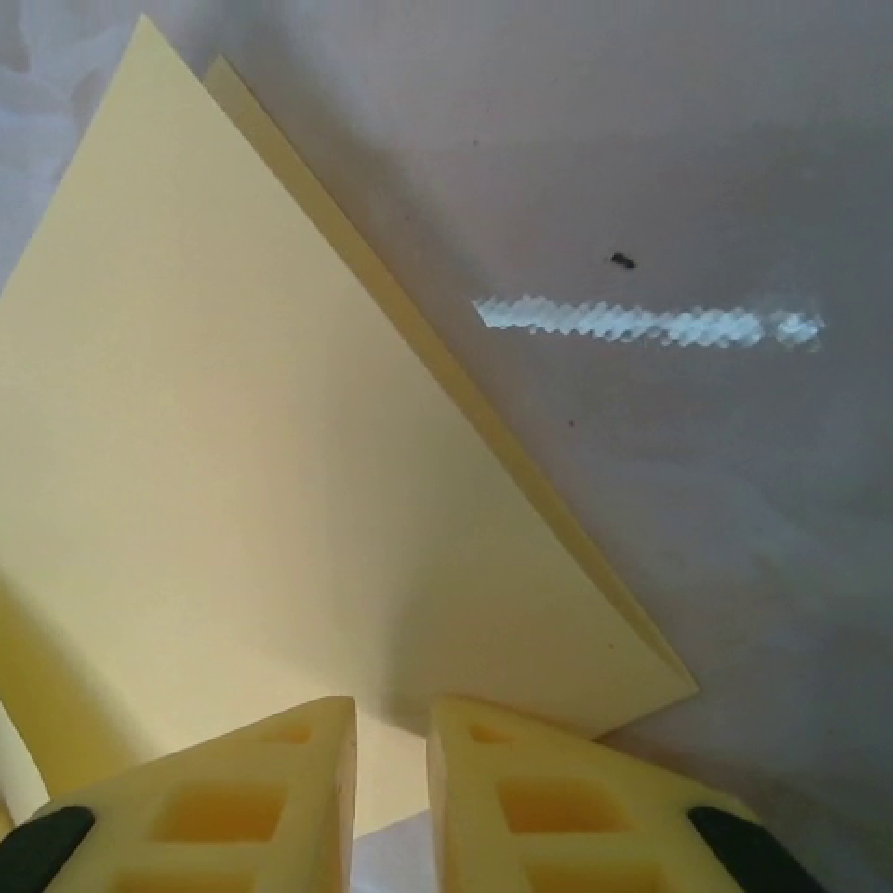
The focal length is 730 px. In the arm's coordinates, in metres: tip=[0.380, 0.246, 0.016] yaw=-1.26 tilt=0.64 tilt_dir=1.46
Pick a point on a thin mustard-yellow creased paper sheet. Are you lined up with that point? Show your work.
Thin mustard-yellow creased paper sheet: pixel (199, 506)
Spot straight below the gripper: (418, 709)
Offset right in the picture: about -0.038 m
Offset up in the picture: about 0.024 m
Picture right, in the arm's axes = (cos(yaw), sin(yaw)) = (cos(-1.26), sin(-1.26)) = (0.306, -0.952)
Picture up, in the arm's axes = (-sin(yaw), cos(yaw)) = (0.952, 0.306)
Move = offset right * picture right + offset up * picture up = -0.038 * (0.306, -0.952) + 0.024 * (0.952, 0.306) = (0.011, 0.044) m
Goal = tip + move = (0.380, 0.246) + (0.011, 0.044) = (0.391, 0.290) m
Length of the move = sqrt(0.011^2 + 0.044^2) = 0.045 m
Lined up (within 0.02 m)? 0.045 >= 0.02, so no
